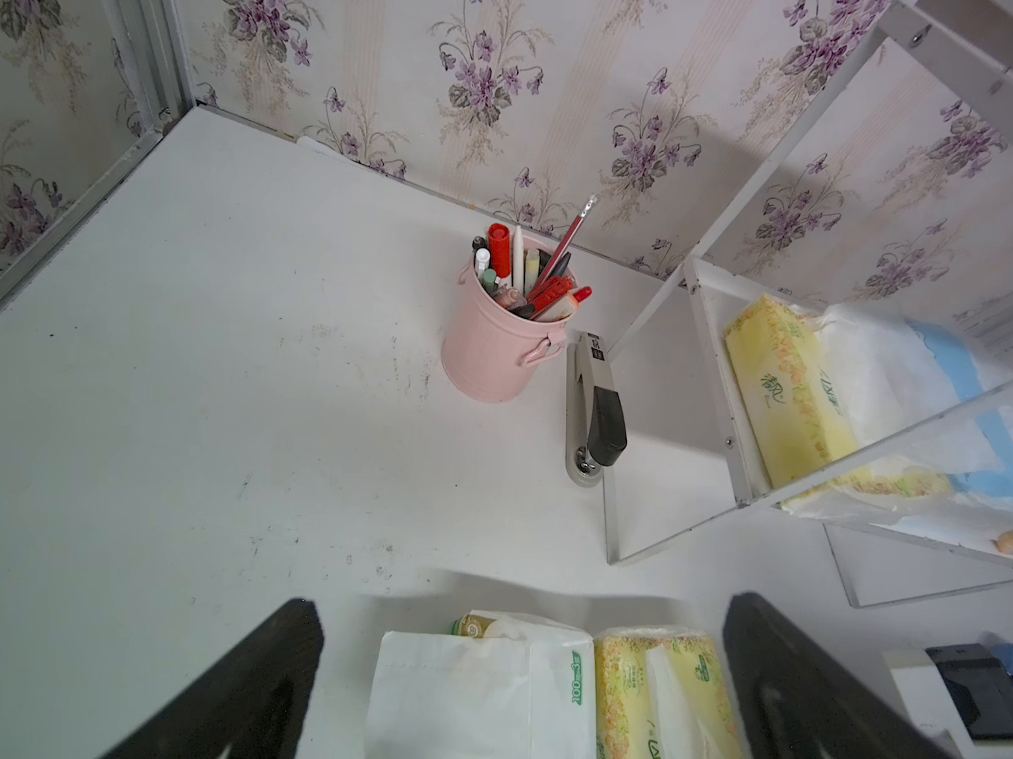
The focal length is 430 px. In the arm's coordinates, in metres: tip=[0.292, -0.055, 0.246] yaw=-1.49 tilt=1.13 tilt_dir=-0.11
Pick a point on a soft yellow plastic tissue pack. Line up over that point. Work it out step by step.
Soft yellow plastic tissue pack: pixel (789, 393)
Where the gripper would land: (400, 670)
Error right in the picture ~ 0.175 m
Error up in the picture ~ 0.119 m
Picture right, in the arm's axes = (cos(yaw), sin(yaw)) = (cos(-1.49), sin(-1.49)) = (0.081, -0.997)
Picture up, in the arm's axes = (-sin(yaw), cos(yaw)) = (0.997, 0.081)
Move = error right * picture right + error up * picture up = 0.175 * (0.081, -0.997) + 0.119 * (0.997, 0.081) = (0.133, -0.165) m
New position = tip + move = (0.292, -0.055) + (0.133, -0.165) = (0.425, -0.220) m
Length of the move = sqrt(0.133**2 + (-0.165)**2) = 0.212 m
Lined up to begin with (within 0.02 m)? 0.212 >= 0.02, so no
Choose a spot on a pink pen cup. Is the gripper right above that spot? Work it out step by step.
Pink pen cup: pixel (494, 349)
Where the gripper would land: (400, 670)
Error right in the picture ~ 0.036 m
Error up in the picture ~ 0.205 m
Picture right, in the arm's axes = (cos(yaw), sin(yaw)) = (cos(-1.49), sin(-1.49)) = (0.081, -0.997)
Picture up, in the arm's axes = (-sin(yaw), cos(yaw)) = (0.997, 0.081)
Move = error right * picture right + error up * picture up = 0.036 * (0.081, -0.997) + 0.205 * (0.997, 0.081) = (0.207, -0.019) m
New position = tip + move = (0.292, -0.055) + (0.207, -0.019) = (0.499, -0.074) m
Length of the move = sqrt(0.207**2 + (-0.019)**2) = 0.208 m
Lined up (within 0.02 m)? 0.208 >= 0.02, so no
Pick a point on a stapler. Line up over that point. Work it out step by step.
Stapler: pixel (595, 431)
Where the gripper would land: (400, 670)
Error right in the picture ~ 0.137 m
Error up in the picture ~ 0.165 m
Picture right, in the arm's axes = (cos(yaw), sin(yaw)) = (cos(-1.49), sin(-1.49)) = (0.081, -0.997)
Picture up, in the arm's axes = (-sin(yaw), cos(yaw)) = (0.997, 0.081)
Move = error right * picture right + error up * picture up = 0.137 * (0.081, -0.997) + 0.165 * (0.997, 0.081) = (0.176, -0.123) m
New position = tip + move = (0.292, -0.055) + (0.176, -0.123) = (0.468, -0.178) m
Length of the move = sqrt(0.176**2 + (-0.123)**2) = 0.215 m
Lined up to begin with (within 0.02 m)? 0.215 >= 0.02, so no
